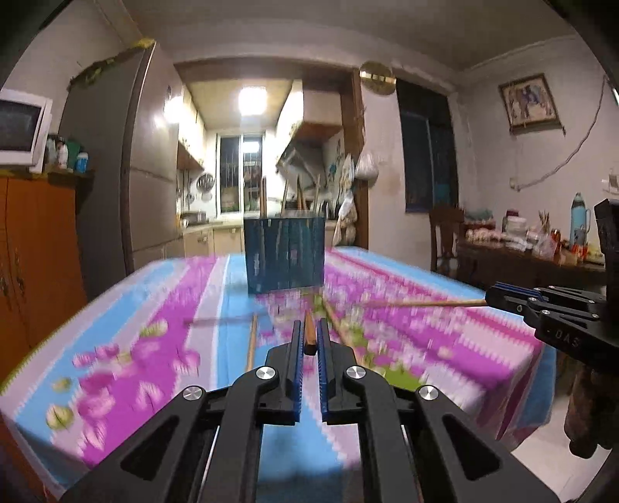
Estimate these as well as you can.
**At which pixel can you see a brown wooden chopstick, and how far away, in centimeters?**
(308, 333), 12 centimetres

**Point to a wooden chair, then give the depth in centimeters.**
(444, 236), 187 centimetres

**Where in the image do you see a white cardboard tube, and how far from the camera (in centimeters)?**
No white cardboard tube in view, so I can't say.

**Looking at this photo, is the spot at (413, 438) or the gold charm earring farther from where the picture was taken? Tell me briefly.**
I can't find the gold charm earring in this picture.

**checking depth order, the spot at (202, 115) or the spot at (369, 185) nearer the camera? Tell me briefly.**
Pretty sure it's the spot at (369, 185).

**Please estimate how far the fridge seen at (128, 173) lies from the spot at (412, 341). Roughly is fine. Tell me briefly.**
The distance is about 106 centimetres.

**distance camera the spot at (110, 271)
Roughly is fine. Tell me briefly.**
It's about 75 centimetres away.

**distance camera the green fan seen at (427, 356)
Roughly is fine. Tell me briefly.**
This image doesn't seem to have a green fan in it.

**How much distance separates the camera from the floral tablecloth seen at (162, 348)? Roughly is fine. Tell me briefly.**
Around 23 centimetres.

